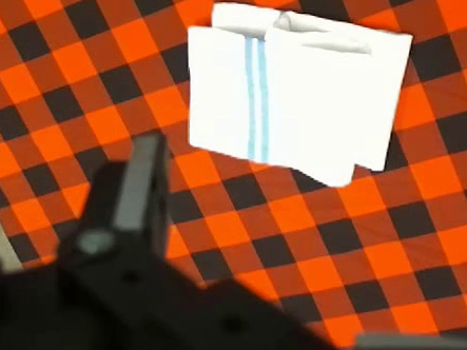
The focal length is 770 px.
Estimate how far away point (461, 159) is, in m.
0.759
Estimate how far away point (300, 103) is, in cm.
75.4
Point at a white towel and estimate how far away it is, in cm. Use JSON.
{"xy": [294, 74], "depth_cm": 73.6}
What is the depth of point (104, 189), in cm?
13.9
